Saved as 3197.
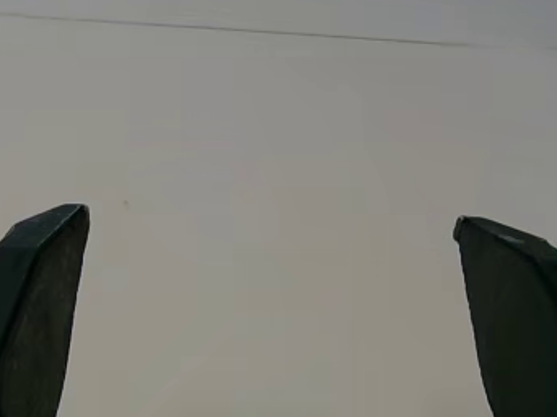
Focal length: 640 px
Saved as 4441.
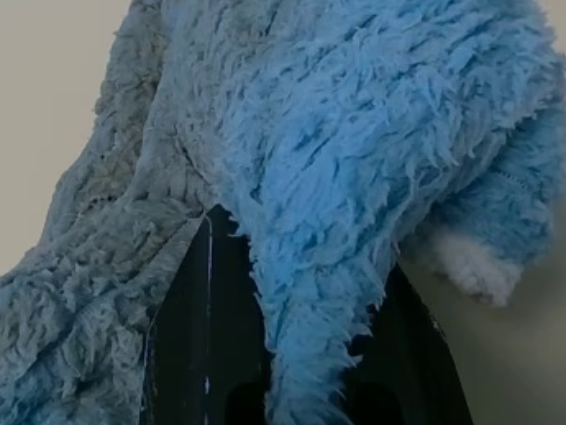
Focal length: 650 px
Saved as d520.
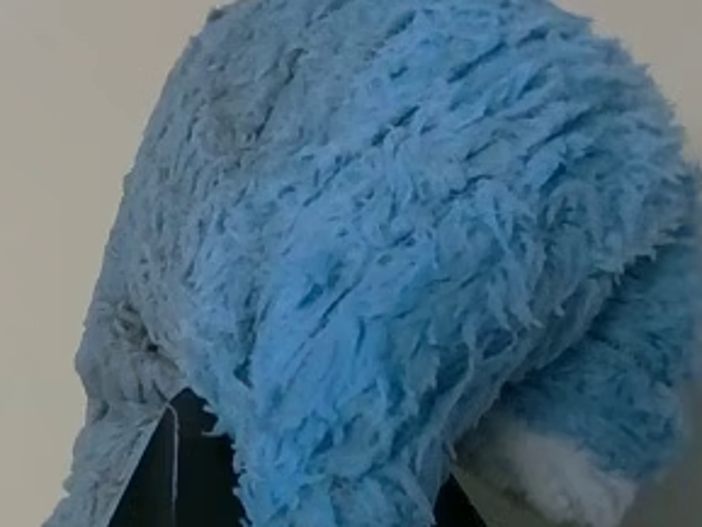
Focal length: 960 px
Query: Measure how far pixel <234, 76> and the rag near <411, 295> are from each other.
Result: 0.043 m
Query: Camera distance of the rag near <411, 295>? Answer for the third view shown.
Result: 0.082 m
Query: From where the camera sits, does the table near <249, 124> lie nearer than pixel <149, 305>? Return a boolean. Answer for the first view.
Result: false
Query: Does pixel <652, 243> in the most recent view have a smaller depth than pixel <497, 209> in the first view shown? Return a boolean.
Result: true
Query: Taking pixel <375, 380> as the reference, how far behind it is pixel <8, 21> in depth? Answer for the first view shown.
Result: 0.235 m
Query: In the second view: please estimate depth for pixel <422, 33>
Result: 0.088 m
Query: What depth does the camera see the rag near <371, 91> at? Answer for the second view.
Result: 0.085 m
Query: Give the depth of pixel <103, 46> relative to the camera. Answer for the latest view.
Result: 0.226 m
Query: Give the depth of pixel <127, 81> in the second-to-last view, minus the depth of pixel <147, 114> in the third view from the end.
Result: -0.209 m
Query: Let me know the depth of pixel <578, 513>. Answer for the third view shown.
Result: 0.104 m
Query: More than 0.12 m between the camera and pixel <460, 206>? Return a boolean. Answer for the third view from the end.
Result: true
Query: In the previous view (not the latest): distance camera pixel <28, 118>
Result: 0.181 m
